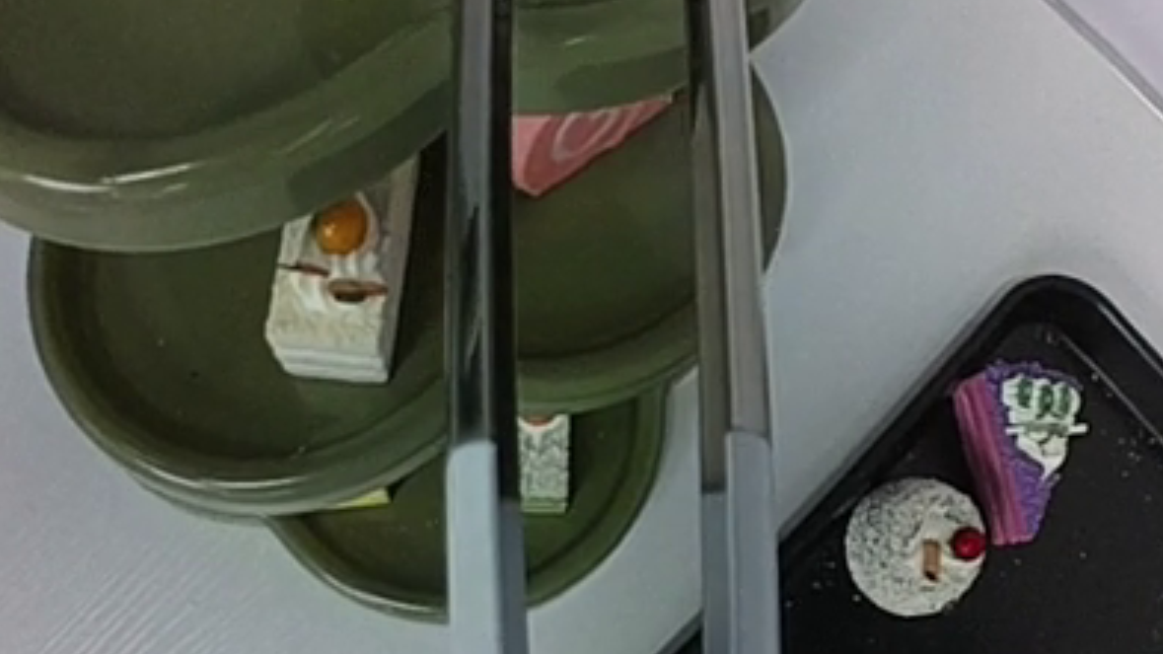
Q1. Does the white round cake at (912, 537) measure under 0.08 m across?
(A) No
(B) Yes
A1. (B)

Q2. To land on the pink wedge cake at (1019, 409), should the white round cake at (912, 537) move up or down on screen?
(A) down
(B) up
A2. (B)

